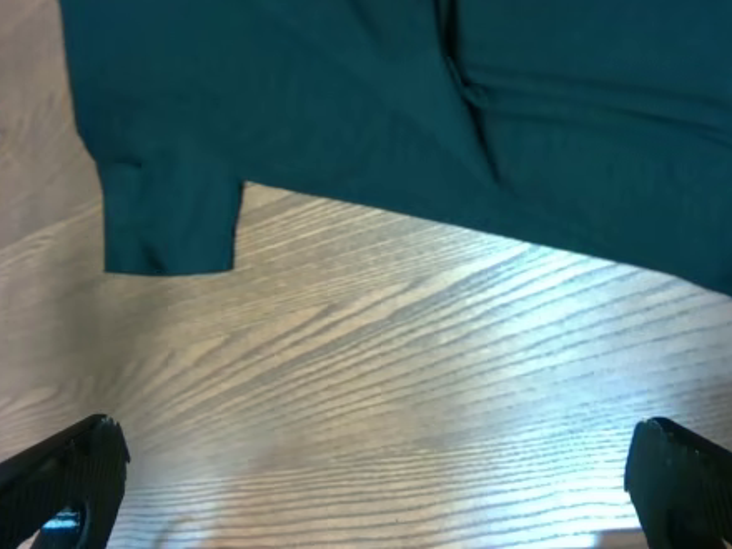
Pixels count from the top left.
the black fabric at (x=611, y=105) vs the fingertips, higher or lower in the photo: Higher.
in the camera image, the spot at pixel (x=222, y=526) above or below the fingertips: Below.
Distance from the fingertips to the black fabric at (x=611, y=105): 284 mm.
